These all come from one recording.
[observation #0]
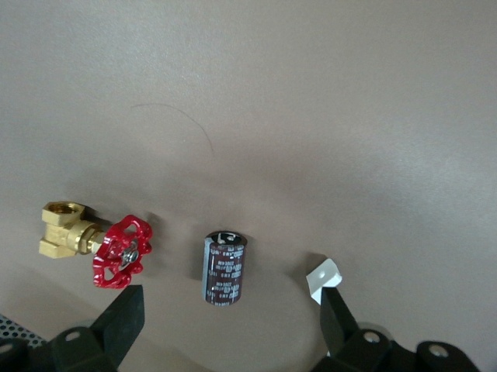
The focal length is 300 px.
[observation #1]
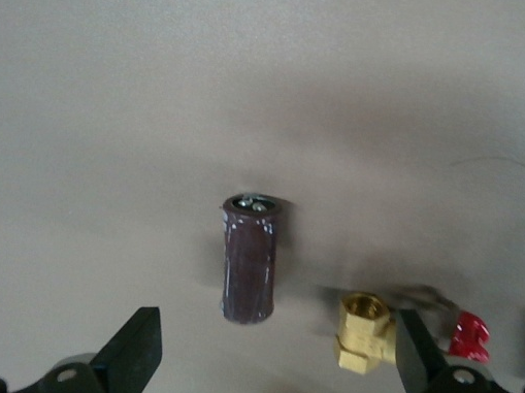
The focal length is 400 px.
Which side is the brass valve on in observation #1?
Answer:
right
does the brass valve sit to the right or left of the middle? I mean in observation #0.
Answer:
left
